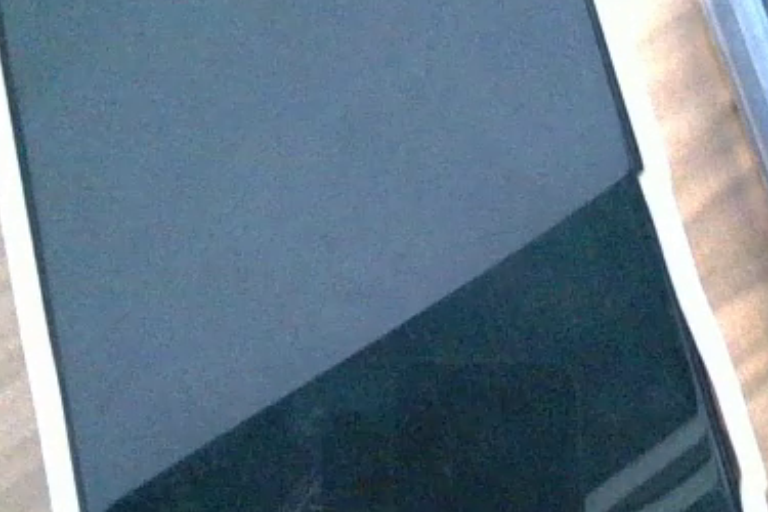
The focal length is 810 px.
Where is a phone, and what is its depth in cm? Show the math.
Pixel: (400, 453)
Edges: (32, 381), (690, 261)
Size in the image = sqrt((690 - 32)^2 + (381 - 261)^2) = 669 px
Physical size: about 8.1 cm
Distance from the camera = focal length * physical size / size in the image = 810 * 8.1 / 669 = 9.8 cm
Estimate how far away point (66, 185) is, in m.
0.099
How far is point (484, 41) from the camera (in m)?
0.105
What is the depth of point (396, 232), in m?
0.099
